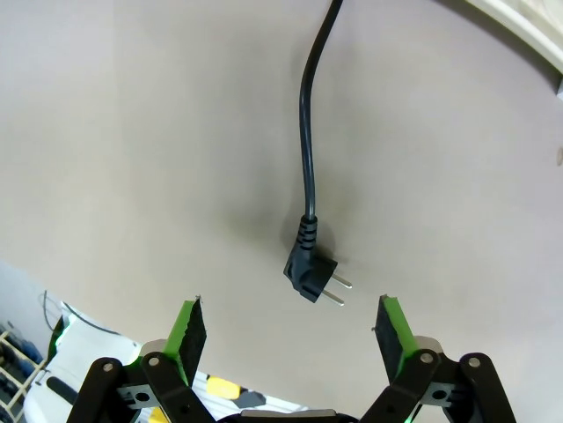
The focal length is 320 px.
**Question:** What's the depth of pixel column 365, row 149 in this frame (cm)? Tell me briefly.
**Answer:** The camera sees pixel column 365, row 149 at a depth of 21.4 cm.

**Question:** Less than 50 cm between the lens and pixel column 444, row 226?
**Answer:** yes

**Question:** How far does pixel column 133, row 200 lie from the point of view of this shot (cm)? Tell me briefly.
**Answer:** From where the picture was taken, pixel column 133, row 200 is about 25.0 cm away.

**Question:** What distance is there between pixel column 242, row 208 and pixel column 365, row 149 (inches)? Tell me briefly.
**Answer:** The straight-line distance between pixel column 242, row 208 and pixel column 365, row 149 is 4.0 in.

